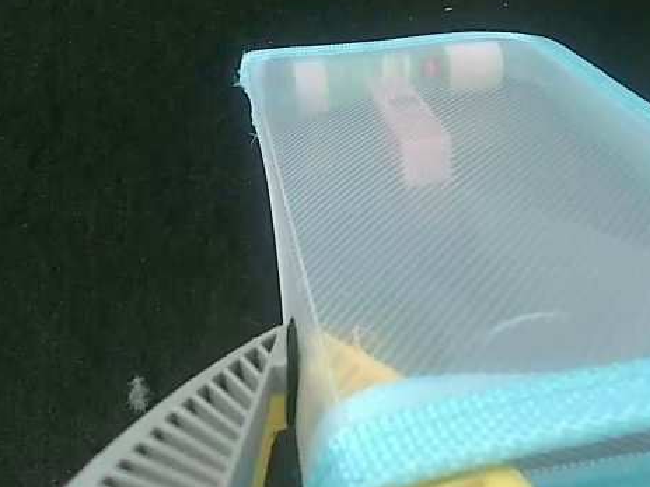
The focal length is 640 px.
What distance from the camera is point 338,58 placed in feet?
0.919

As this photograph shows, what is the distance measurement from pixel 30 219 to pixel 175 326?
7.6 cm

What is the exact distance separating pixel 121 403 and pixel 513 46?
222mm

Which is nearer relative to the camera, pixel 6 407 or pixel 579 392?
pixel 579 392

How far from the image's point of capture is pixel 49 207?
0.271 m

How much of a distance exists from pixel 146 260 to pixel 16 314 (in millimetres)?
54

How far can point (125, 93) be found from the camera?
282 millimetres

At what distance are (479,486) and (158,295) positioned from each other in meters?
0.199

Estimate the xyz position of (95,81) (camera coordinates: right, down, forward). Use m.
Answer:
(-0.099, -0.070, 0.284)

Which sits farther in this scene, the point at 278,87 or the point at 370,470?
the point at 278,87

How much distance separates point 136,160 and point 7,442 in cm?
12.1

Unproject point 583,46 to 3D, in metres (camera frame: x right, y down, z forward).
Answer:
(0.115, -0.088, 0.280)

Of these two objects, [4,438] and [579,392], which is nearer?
[579,392]

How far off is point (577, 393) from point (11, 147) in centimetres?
25.8

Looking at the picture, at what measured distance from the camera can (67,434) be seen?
24.9 centimetres

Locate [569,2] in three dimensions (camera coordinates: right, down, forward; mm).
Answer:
(111, -109, 285)

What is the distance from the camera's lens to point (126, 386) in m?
0.252

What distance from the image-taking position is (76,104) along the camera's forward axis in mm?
282

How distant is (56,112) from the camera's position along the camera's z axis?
0.923ft

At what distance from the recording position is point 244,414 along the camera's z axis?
10.4cm

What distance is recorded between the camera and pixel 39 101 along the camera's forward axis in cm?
28.3
